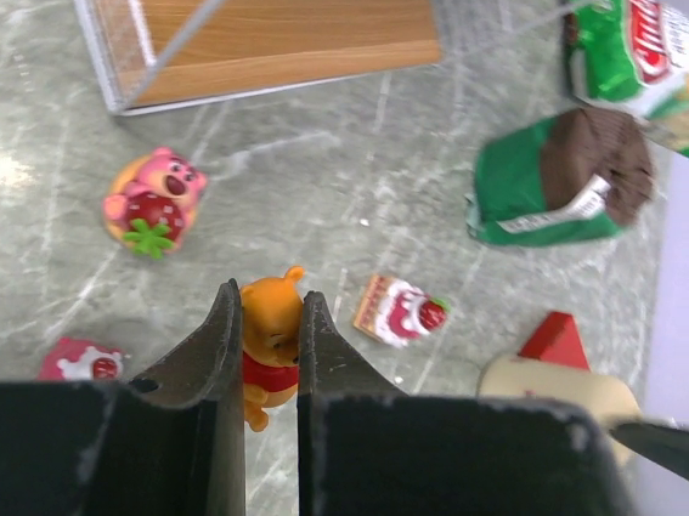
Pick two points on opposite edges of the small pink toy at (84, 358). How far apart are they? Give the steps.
Physical size ~ 4.1 cm
Edges: (44, 358), (122, 358)
Size in pixels = 122 - 44 = 78 px
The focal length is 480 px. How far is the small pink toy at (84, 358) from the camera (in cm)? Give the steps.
Depth = focal length * physical size / size in pixels = 480 * 4.1 / 78 = 25.2 cm
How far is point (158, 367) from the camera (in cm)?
8.3
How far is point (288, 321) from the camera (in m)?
0.113
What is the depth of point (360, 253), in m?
0.394
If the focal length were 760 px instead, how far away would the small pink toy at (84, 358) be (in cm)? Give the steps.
Depth = focal length * physical size / size in pixels = 760 * 4.1 / 78 = 39.9 cm
